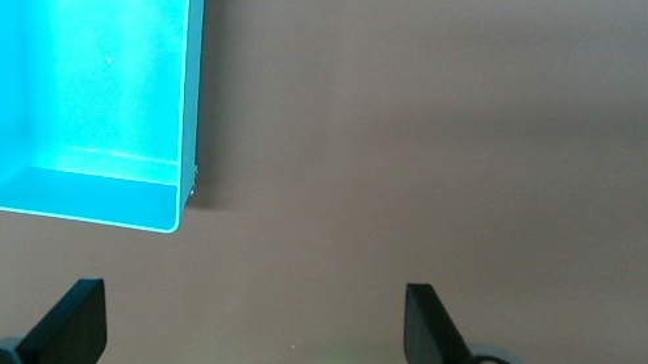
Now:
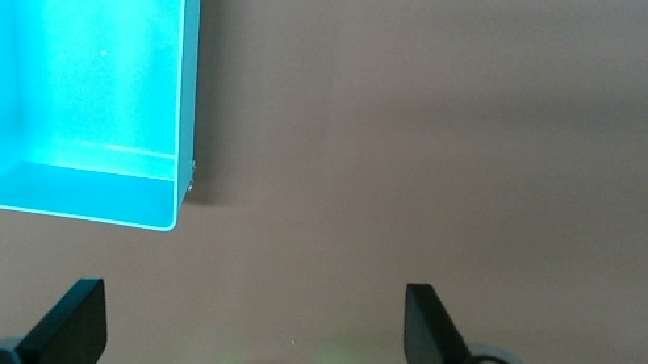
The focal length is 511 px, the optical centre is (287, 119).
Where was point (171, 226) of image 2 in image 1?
[173, 229]
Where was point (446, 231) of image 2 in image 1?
[443, 236]
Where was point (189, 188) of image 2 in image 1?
[192, 193]
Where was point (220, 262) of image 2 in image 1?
[221, 266]
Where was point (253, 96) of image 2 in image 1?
[254, 103]
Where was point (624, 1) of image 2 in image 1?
[614, 10]
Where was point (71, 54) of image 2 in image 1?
[77, 62]
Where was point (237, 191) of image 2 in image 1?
[238, 196]
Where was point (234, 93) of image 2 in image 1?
[236, 100]
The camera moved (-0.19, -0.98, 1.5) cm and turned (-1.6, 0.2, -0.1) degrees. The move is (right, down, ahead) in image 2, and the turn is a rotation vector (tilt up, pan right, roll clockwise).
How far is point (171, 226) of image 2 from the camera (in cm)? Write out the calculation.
Match in image 1: (173, 229)
Lens distortion: small
Corrected for the turn = (173, 229) rotated by (1.6, -0.2, 0.1) degrees = (172, 214)
Disparity in y = 214 - 226 = -12 px
Pixels from centre = 214 - 119 = 95 px
Depth = (focal length * move down - pixels from centre * move ahead) / disparity = (511 * (-0.98) - 95 * 1.5) / (-12) = (-500.78 - 142.5) / (-12) = -643.28 / (-12) = 53.6 cm
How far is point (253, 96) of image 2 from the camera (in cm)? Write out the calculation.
Match in image 1: (254, 103)
Lens distortion: small
Corrected for the turn = (254, 103) rotated by (1.6, -0.2, 0.1) degrees = (252, 89)
Disparity in y = 89 - 96 = -7 px, too small to triangulate
Depth by eye: about 59.8 cm
